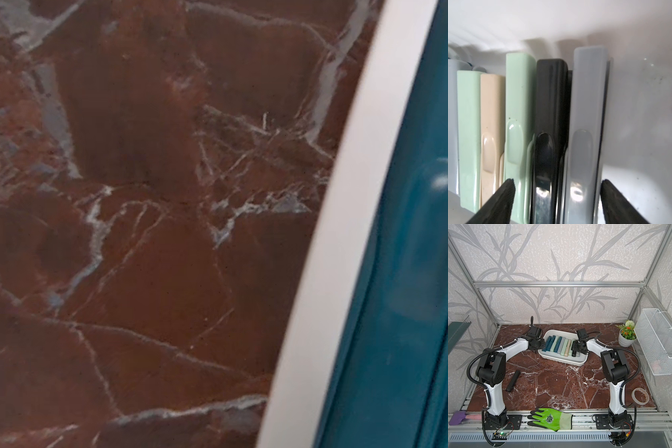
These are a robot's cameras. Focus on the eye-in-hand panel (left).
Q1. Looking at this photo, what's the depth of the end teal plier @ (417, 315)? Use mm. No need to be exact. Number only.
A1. 115

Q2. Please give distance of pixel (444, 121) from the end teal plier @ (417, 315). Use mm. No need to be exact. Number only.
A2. 41

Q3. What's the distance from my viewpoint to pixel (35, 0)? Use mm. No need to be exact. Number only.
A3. 152

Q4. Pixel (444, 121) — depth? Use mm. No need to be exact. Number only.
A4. 116

